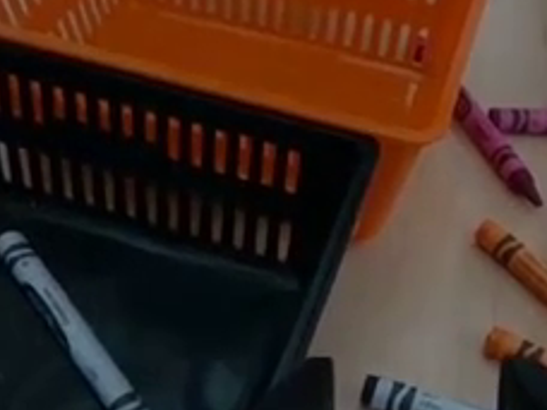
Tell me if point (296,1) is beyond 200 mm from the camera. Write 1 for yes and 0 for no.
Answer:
1
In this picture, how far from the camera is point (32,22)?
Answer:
That's 272 mm.
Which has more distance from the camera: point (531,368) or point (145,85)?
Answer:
Point (145,85), it's more distant.
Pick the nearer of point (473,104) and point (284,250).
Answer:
point (284,250)
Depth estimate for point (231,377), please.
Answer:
It's 211 mm away.
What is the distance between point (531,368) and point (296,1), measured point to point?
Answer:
They're about 231 mm apart.
